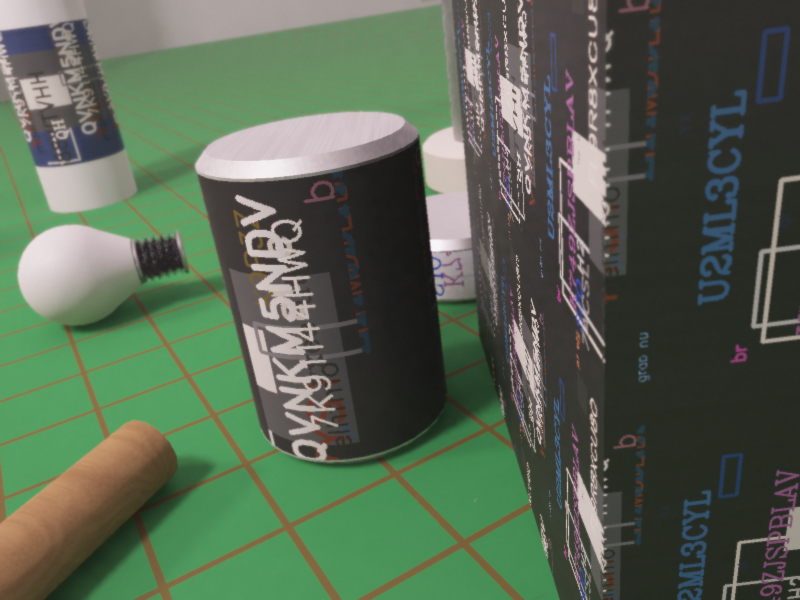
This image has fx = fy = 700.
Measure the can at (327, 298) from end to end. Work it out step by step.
Physical size ≈ 12.4 cm
Endpoints: (302, 117), (351, 462)
Size in pixels = √((351 − 302)² + (462 − 117)²) = 348 px
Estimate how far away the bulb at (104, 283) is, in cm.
37.1
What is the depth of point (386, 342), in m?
0.227
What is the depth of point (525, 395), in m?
0.198
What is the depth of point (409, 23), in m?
2.201
